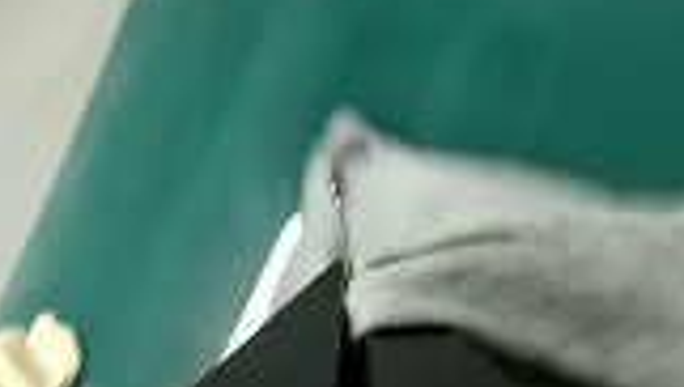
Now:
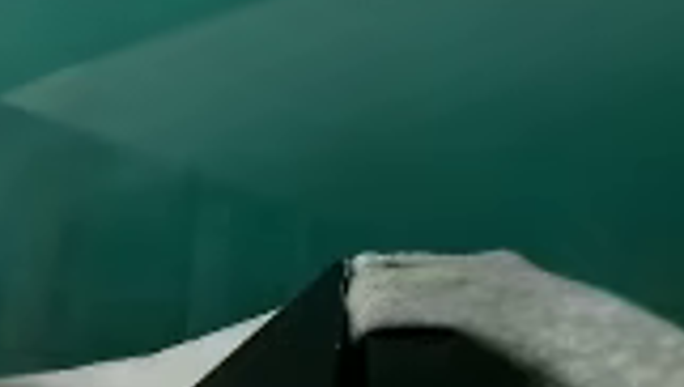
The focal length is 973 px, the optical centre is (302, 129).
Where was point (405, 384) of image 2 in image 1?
on the gripper
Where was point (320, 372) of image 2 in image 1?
on the gripper
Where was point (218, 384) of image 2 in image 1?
on the gripper
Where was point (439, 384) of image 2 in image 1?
on the gripper
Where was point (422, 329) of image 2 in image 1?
on the gripper
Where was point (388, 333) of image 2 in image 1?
on the gripper
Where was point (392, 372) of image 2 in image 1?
on the gripper
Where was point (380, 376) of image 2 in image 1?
on the gripper
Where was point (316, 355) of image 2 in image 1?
on the gripper
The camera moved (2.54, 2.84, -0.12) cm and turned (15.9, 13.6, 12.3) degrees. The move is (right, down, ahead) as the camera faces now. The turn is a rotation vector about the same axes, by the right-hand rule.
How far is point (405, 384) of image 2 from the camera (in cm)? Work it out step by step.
Match in image 1: it moves with the camera, so can't triangulate
Depth by eye ~ 14.0 cm
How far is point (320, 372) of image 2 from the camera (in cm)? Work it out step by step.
Match in image 1: it moves with the camera, so can't triangulate
Depth by eye ~ 14.5 cm
